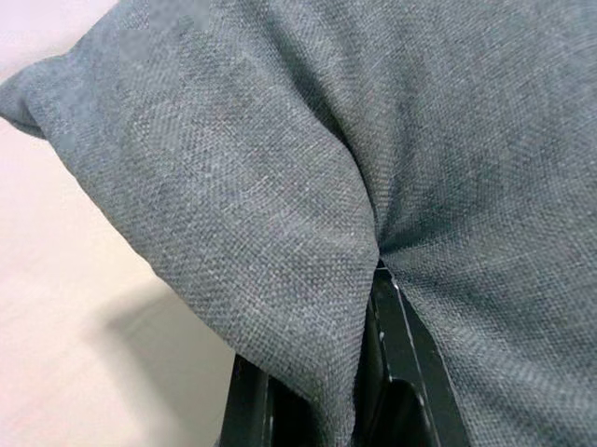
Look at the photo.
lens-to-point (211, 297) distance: 6.3cm
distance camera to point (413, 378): 6.3cm
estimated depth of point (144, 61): 8.2cm
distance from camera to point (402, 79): 8.1cm
